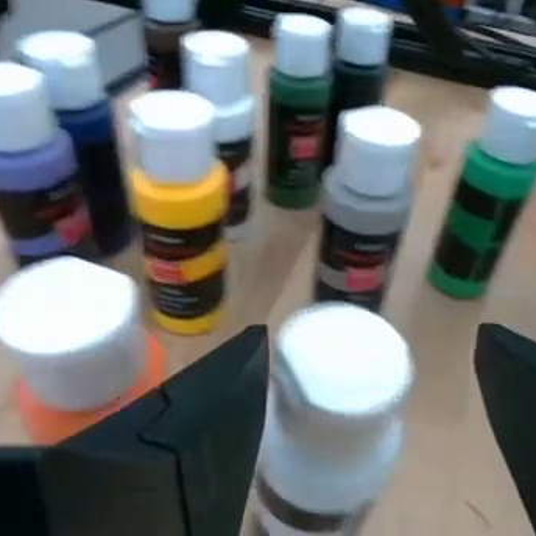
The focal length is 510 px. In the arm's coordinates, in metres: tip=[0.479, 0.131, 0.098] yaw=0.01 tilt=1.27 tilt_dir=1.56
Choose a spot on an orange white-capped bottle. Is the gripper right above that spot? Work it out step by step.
Orange white-capped bottle: pixel (70, 342)
Where the gripper would land: (371, 344)
Offset right in the image ~ -0.059 m
Offset up in the image ~ -0.009 m
Image right, in the arm's axes = (cos(yaw), sin(yaw)) = (cos(0.01), sin(0.01)) = (1.000, 0.010)
Image up, in the arm's axes = (-sin(yaw), cos(yaw)) = (-0.010, 1.000)
Move = offset right * image right + offset up * image up = -0.059 * (1.000, 0.010) + (-0.009) * (-0.010, 1.000) = (-0.059, -0.010) m
New position = tip + move = (0.479, 0.131) + (-0.059, -0.010) = (0.420, 0.121) m
Distance to move = sqrt((-0.059)**2 + (-0.010)**2) = 0.060 m
Lined up (within 0.02 m)? 0.060 >= 0.02, so no
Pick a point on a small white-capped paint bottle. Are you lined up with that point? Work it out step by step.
Small white-capped paint bottle: pixel (331, 404)
Where the gripper would land: (371, 344)
Offset right in the image ~ -0.009 m
Offset up in the image ~ -0.017 m
Image right, in the arm's axes = (cos(yaw), sin(yaw)) = (cos(0.01), sin(0.01)) = (1.000, 0.010)
Image up, in the arm's axes = (-sin(yaw), cos(yaw)) = (-0.010, 1.000)
Move = offset right * image right + offset up * image up = -0.009 * (1.000, 0.010) + (-0.017) * (-0.010, 1.000) = (-0.009, -0.017) m
New position = tip + move = (0.479, 0.131) + (-0.009, -0.017) = (0.470, 0.114) m
Distance to move = sqrt((-0.009)**2 + (-0.017)**2) = 0.019 m
Lined up (within 0.02 m)? 0.019 < 0.02, so yes
